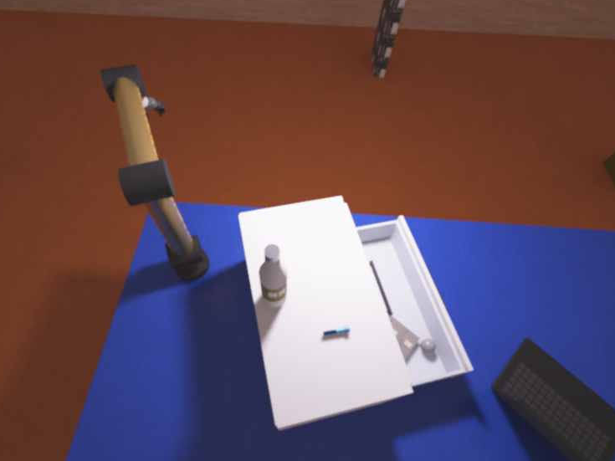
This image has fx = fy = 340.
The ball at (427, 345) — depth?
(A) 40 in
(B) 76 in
(A)

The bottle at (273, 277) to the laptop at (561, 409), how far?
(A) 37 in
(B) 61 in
(A)

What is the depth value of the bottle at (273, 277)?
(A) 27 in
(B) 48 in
(A)

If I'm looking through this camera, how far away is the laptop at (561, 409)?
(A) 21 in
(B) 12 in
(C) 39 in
(C)

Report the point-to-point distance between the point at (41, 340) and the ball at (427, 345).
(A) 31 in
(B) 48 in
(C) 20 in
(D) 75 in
(D)

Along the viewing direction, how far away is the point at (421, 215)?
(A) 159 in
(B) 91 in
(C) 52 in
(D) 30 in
(B)

